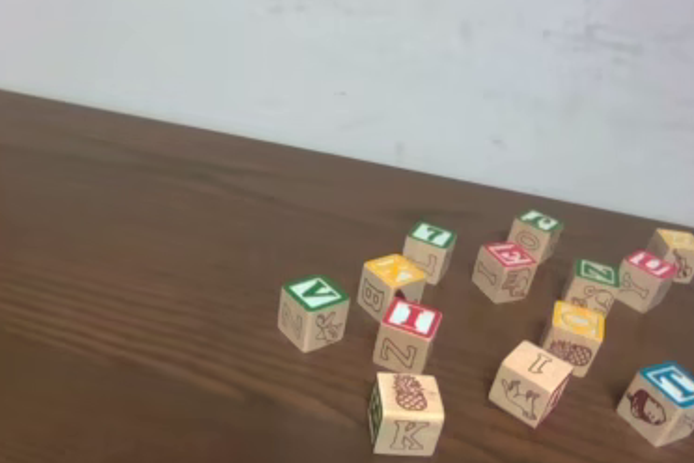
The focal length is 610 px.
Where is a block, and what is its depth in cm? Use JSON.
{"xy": [405, 409], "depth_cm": 28.7}
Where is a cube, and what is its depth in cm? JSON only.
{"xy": [666, 400], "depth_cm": 31.5}
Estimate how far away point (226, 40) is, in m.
0.579
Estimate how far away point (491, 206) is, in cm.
55.4
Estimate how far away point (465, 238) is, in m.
0.497
